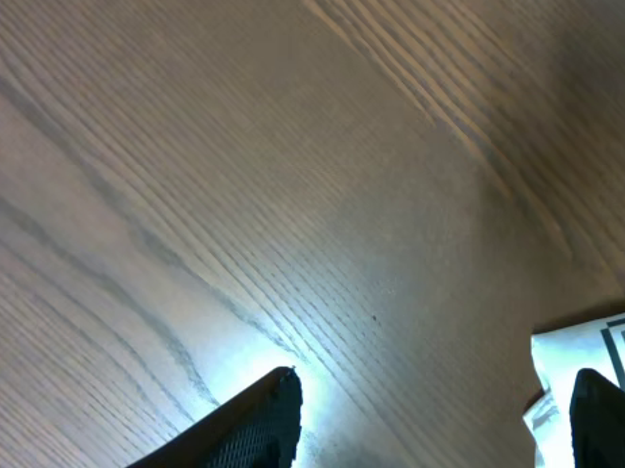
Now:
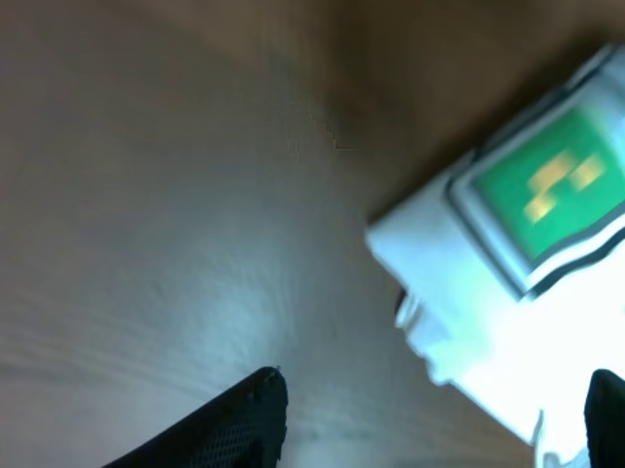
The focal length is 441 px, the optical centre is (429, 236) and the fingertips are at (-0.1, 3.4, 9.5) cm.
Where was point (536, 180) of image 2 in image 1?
out of view
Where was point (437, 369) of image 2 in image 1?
[542, 463]
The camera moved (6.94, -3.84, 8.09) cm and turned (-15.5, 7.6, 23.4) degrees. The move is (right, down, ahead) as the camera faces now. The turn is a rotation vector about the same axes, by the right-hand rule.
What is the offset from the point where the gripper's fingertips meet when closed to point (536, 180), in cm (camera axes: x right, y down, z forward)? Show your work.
Match in image 1: out of view, so can't triangulate
Depth by eye ≈ 21.2 cm
Right of the camera = (x - centre x) × depth / focal length = (536 - 429) × 21.2 / 441 = 5.1 cm
Down from the camera = (y - centre y) × depth / focal length = (180 - 236) × 21.2 / 441 = -2.7 cm
From the fingertips = (right, down, depth) - fingertips = (5.1, -2.7, 21.2) - (-0.1, 3.4, 9.5) = (5.2, -6.1, 11.7) cm
If I closed now, would that point be between the fingertips? no
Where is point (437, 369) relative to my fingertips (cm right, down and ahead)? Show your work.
Match in image 1: (542, 463)
Lens distortion: small
With the camera's turn undone = (542, 463) rotated by (15.5, -7.6, -23.4) degrees = (525, 282)
Parallax in x = 525 - 437 = 88 px
Pixels from centre = 525 - 429 = 96 px
Depth = (focal length × move right - pixels from centre × move ahead) / parallax = (441 × 6.94 - 96 × 8.09) / 88 = (3060.54 - 776.64) / 88 = 2283.9 / 88 = 26.0 cm
Right of the camera = (x - centre x) × depth / focal length = (437 - 429) × 26.0 / 441 = 0.5 cm
Down from the camera = (y - centre y) × depth / focal length = (369 - 236) × 26.0 / 441 = 7.8 cm
From the fingertips = (right, down, depth) - fingertips = (0.5, 7.8, 26.0) - (-0.1, 3.4, 9.5) = (0.6, 4.4, 16.5) cm
If I closed now, would that point be between the fingertips? no
